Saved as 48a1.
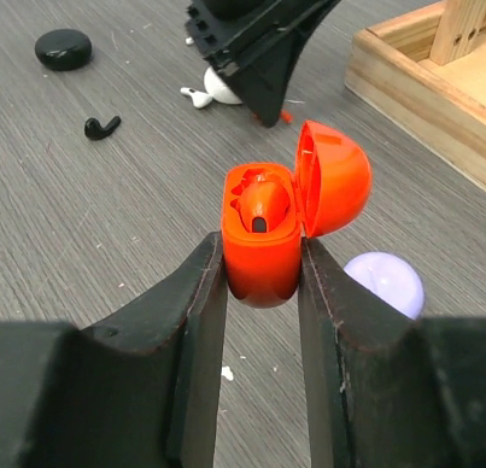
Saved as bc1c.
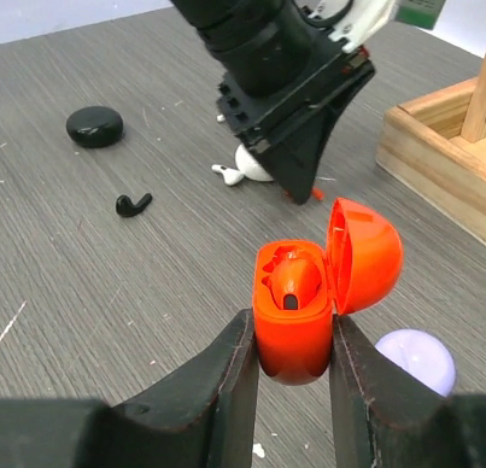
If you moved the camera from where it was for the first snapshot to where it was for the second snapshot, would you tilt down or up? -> up
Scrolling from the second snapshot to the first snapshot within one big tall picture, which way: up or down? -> down
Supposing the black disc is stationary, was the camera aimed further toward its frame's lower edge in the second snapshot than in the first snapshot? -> no
